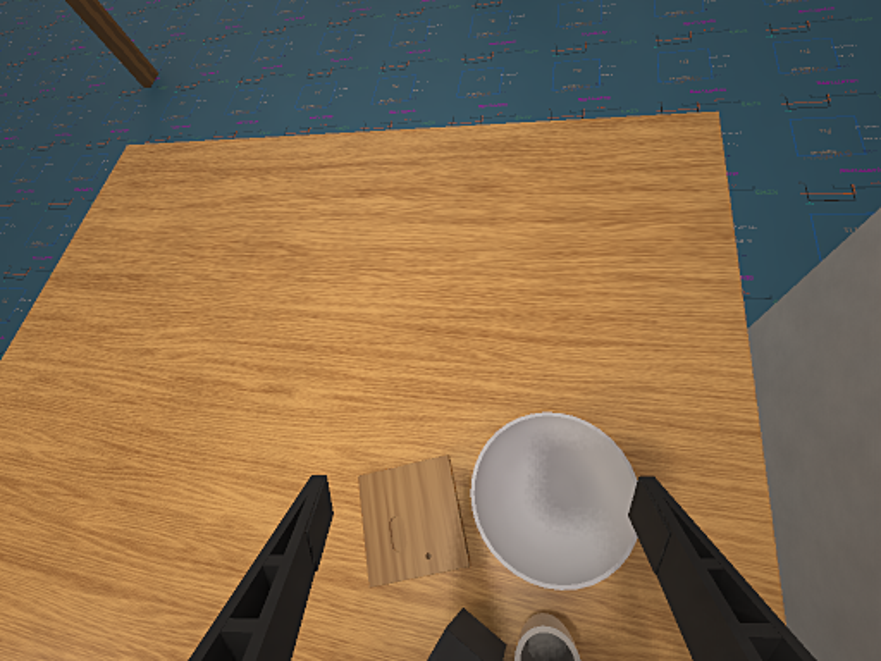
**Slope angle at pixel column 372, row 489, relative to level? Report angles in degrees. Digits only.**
0

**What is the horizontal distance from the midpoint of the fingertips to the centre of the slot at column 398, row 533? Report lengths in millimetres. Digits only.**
107

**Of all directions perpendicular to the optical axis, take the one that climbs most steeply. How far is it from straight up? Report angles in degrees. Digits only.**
63

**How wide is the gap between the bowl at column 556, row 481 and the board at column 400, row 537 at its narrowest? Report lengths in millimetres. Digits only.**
25

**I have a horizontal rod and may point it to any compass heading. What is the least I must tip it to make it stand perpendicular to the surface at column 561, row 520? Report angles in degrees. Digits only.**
90

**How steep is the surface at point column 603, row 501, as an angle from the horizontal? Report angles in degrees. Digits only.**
33

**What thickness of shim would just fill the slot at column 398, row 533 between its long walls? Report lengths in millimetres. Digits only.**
14

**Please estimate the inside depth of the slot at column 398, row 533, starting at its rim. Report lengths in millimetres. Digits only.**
3

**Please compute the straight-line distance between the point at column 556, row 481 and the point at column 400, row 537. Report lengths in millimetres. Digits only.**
149

